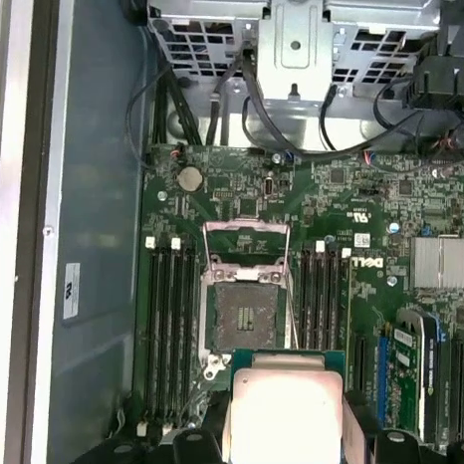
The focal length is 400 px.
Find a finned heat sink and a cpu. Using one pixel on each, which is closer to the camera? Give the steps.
Finned heat sink: pixel (440, 261), depth ≈ 32.1 cm
Cpu: pixel (285, 419), depth ≈ 14.7 cm
Depths: 14.7 < 32.1
Answer: cpu
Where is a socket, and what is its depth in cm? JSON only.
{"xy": [247, 310], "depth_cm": 32.5}
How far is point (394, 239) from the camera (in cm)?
32.8
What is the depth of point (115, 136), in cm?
26.9
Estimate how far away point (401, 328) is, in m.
0.29
